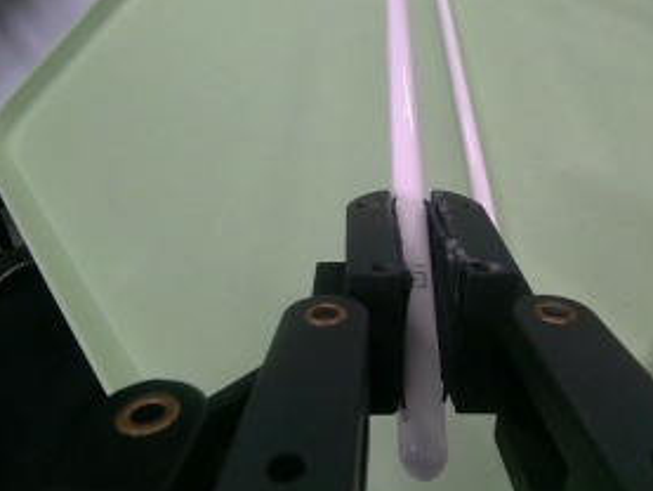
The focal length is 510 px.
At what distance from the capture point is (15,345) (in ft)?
0.92

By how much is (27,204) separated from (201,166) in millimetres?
120

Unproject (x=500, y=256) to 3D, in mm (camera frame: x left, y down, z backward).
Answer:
(-29, 2, -84)

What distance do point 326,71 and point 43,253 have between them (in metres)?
0.17

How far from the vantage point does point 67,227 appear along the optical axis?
295mm

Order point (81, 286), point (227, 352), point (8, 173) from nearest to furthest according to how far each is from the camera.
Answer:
point (227, 352) → point (81, 286) → point (8, 173)

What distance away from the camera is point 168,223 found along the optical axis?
259 millimetres

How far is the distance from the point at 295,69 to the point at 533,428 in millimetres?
222

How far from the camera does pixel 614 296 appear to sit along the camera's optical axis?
0.15 meters

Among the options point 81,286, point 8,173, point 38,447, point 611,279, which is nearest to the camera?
point 611,279

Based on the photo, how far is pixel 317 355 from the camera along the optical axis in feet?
0.22

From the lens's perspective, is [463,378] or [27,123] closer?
[463,378]

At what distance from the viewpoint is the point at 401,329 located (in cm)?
8.3

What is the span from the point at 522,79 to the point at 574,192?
0.177 ft

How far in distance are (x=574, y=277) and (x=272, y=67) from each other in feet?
0.59

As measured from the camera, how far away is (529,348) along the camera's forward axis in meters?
0.07

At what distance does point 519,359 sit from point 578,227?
11.2 cm

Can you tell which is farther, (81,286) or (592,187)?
(81,286)

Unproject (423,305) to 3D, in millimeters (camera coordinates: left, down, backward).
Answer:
(-18, 11, -95)

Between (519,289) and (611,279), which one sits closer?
(519,289)

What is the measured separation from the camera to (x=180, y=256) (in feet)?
0.81

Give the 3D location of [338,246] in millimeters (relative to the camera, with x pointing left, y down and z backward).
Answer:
(-5, 0, -208)

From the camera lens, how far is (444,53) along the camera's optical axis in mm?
217
